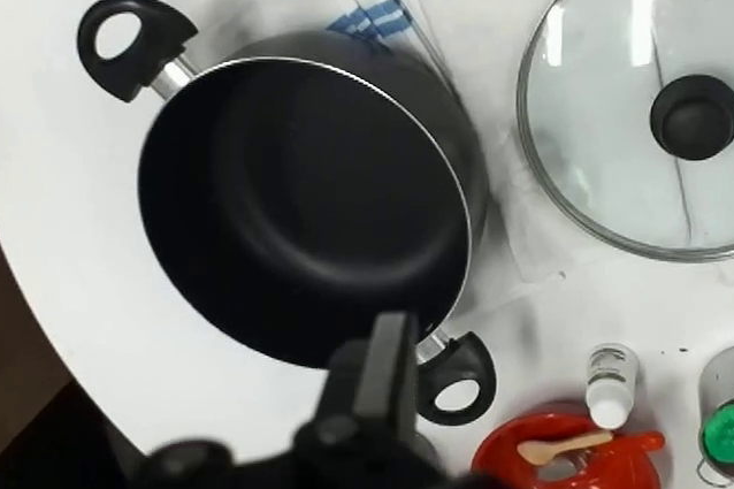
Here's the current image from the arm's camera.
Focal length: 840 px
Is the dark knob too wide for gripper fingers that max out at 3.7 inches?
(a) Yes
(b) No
b
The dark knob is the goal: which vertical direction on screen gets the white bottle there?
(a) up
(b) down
a
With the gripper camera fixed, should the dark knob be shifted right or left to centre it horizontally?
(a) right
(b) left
b
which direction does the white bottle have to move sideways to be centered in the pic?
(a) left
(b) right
a
